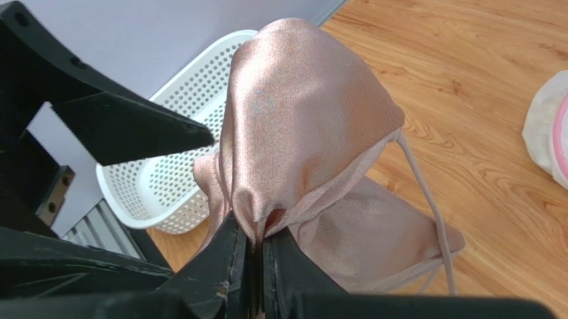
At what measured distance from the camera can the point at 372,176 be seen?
0.58 m

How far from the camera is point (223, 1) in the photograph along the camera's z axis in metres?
0.74

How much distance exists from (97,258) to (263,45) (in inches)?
3.79

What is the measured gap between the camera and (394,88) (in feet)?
2.14

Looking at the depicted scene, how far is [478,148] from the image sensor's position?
549mm

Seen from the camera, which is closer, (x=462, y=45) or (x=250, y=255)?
(x=250, y=255)

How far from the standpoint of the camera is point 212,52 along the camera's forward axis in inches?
29.40

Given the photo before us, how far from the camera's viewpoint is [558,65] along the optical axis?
57.0 cm

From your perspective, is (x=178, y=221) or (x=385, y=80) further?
(x=385, y=80)

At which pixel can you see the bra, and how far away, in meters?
(300, 114), 0.132 meters

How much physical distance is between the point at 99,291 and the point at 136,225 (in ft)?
1.50

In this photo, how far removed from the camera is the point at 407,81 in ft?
2.13

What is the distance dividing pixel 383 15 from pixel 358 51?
85 mm

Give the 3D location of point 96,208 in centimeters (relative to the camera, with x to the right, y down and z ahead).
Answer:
(-34.1, 9.0, 76.0)

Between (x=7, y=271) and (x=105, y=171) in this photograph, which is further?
(x=105, y=171)

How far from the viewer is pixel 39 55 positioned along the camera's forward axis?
202 mm

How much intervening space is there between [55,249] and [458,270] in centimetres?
43.7

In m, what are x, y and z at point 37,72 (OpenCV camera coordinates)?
(-0.123, -0.043, 0.209)
